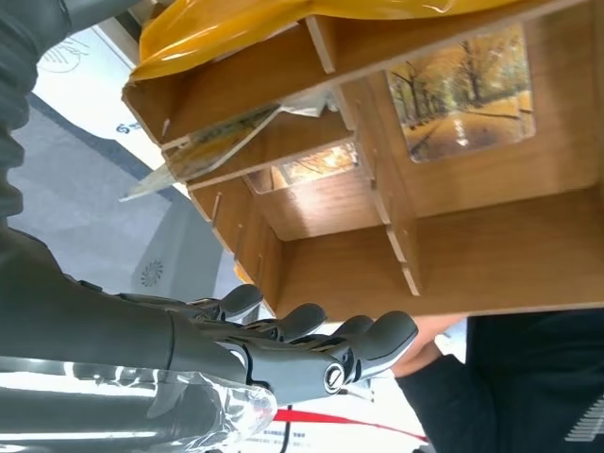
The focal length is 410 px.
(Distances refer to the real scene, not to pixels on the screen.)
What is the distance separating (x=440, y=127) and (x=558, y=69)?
2.16 inches

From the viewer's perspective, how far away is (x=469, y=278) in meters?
0.222

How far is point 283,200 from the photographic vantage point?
272 mm

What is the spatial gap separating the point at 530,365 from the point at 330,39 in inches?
27.07

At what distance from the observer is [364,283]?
0.825 feet

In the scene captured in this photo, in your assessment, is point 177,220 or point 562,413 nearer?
point 562,413

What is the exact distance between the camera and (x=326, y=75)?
166 millimetres

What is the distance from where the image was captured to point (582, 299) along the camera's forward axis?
19.3 cm

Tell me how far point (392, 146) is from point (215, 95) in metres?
0.098

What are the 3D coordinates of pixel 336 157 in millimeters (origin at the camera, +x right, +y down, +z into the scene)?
(20, -41, 240)

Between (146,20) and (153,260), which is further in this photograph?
(153,260)

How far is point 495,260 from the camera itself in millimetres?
220

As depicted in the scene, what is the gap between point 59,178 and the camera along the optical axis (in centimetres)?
192.4

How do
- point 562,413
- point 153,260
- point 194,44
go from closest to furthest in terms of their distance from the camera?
point 194,44 < point 562,413 < point 153,260

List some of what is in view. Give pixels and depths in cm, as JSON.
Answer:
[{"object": "box", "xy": [478, 256], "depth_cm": 22.6}]

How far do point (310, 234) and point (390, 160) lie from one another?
3.40 inches

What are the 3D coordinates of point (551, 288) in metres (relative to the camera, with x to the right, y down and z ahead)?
(0.123, 0.030, 0.201)

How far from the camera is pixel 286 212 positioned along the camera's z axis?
27.8 cm
